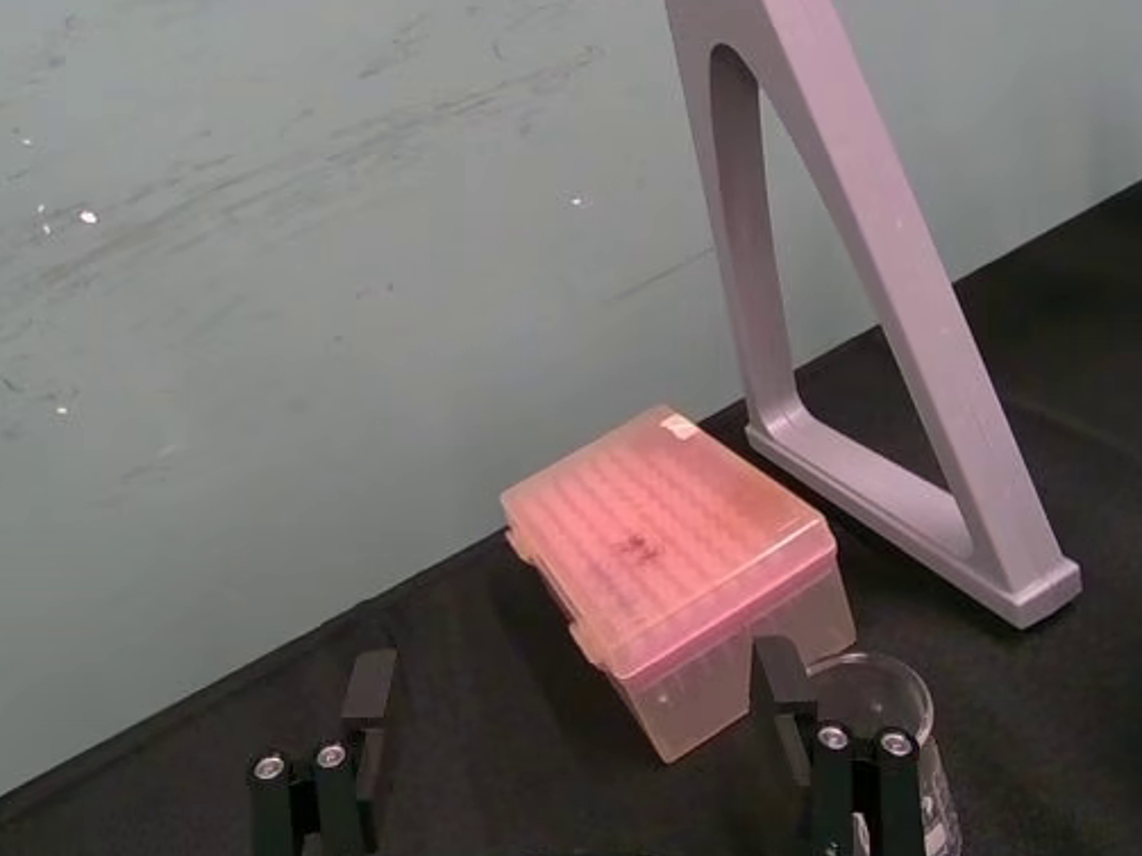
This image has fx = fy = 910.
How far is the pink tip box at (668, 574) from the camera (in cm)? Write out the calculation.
Real size ≈ 8.0 cm
Opposite edges: (573, 637), (791, 494)
Apparent size = √((791 - 573)² + (637 - 494)²) = 261 px
Distance from the camera = focal length × real size / apparent size = 910 × 8.0 / 261 = 27.9 cm
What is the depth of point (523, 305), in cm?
72.1
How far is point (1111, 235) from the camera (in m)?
0.427
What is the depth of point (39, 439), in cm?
64.6
